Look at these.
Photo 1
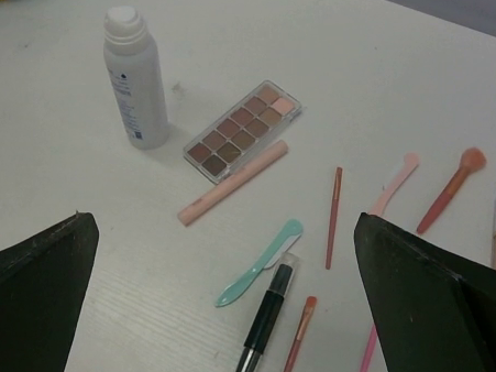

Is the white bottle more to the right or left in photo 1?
left
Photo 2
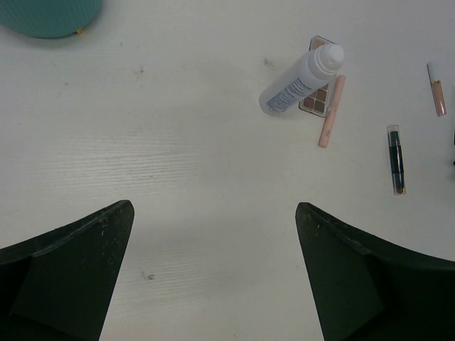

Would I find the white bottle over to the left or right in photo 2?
right
